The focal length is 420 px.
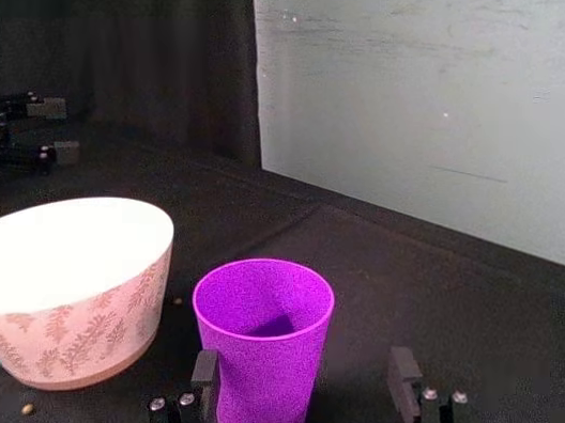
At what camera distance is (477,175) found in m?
0.680

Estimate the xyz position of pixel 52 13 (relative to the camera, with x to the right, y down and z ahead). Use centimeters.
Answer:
(-38.6, -33.4, 69.2)

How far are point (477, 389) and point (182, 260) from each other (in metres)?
0.246

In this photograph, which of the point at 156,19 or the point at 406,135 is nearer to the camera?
the point at 406,135

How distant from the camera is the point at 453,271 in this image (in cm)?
35.2

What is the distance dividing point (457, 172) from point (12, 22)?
2.512 ft

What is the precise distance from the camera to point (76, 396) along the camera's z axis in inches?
9.45

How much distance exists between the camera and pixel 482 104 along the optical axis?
2.095ft

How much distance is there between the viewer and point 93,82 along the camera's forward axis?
2.550ft

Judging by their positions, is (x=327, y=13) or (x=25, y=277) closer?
(x=25, y=277)

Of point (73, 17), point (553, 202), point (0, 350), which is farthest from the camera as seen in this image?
point (73, 17)

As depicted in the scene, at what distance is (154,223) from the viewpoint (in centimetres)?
29.1

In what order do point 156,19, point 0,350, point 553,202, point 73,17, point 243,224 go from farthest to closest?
point 156,19 → point 73,17 → point 553,202 → point 243,224 → point 0,350

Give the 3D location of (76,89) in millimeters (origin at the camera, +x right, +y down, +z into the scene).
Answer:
(-380, -227, 764)

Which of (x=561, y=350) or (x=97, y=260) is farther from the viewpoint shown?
(x=97, y=260)

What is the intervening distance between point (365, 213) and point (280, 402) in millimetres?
284

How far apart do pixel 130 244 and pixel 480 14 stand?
0.578m

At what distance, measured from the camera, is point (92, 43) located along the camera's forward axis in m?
0.747

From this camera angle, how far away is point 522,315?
306mm

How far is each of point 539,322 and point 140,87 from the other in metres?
0.775

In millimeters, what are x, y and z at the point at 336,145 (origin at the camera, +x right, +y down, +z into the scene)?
(108, -132, 845)

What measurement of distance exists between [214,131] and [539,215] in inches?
24.96

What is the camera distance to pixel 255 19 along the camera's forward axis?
81.8 cm
